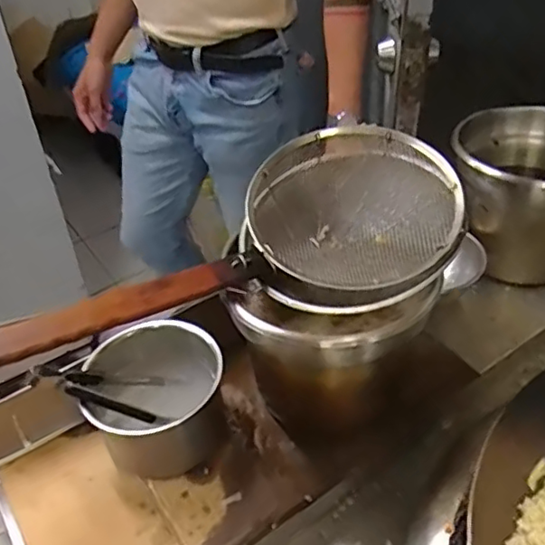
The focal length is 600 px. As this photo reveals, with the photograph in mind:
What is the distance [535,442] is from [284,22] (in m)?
0.79

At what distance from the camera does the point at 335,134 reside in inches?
28.26

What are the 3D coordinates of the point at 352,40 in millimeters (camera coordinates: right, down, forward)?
(132, -380, 969)

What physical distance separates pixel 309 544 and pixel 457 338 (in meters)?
0.32

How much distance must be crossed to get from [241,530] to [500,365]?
0.39 m

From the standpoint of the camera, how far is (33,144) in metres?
1.24

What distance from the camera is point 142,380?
0.70 meters

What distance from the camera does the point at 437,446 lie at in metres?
0.76

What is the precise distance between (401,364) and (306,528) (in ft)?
0.70

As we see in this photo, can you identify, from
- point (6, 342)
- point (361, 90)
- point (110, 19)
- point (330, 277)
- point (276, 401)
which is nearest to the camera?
point (6, 342)

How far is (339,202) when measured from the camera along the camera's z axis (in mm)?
706

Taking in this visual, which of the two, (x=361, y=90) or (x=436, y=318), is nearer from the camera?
(x=436, y=318)

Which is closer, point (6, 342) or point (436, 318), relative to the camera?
point (6, 342)

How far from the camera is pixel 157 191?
125.1 cm

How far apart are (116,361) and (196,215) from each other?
99.0 centimetres

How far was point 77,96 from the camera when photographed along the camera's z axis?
1.22 metres

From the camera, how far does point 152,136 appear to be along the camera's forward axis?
1170mm

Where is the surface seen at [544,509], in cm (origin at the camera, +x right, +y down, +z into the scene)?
(23.0, 20.0, 51.3)

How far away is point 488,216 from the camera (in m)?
0.85

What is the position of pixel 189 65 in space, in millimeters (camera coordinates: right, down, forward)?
(-146, -363, 1046)

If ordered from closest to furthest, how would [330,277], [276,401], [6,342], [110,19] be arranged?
[6,342] < [330,277] < [276,401] < [110,19]

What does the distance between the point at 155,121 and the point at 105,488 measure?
716 mm

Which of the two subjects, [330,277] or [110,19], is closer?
[330,277]
